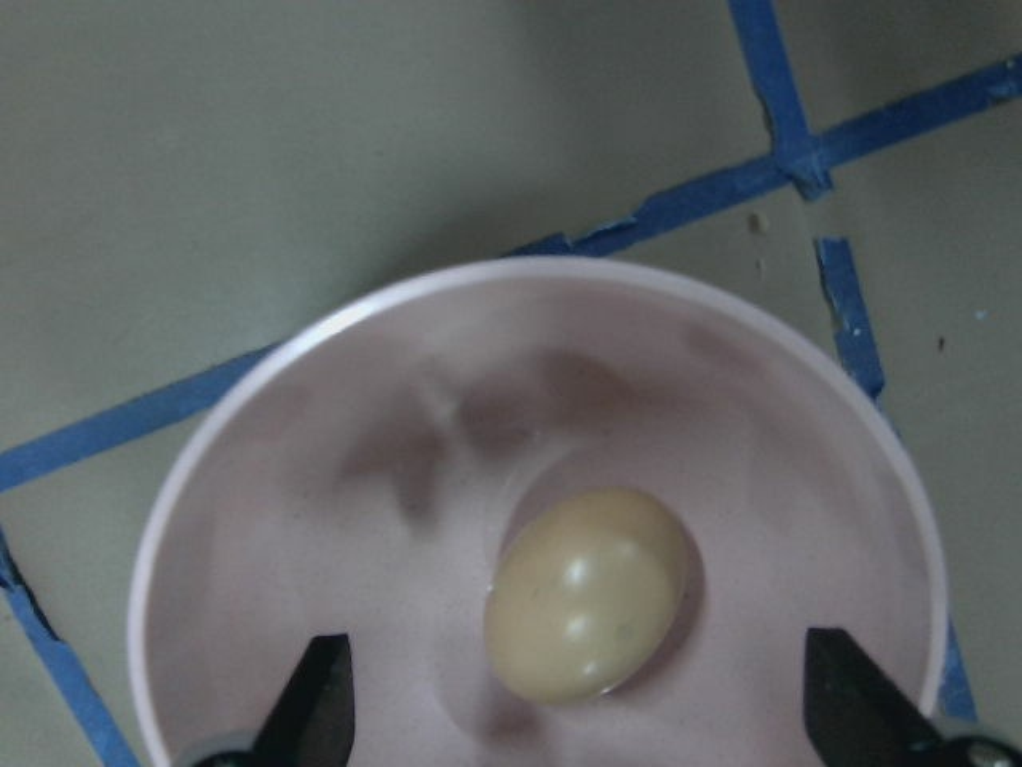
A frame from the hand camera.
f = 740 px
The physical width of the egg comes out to 5.8 cm.
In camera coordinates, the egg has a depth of 17.2 cm.
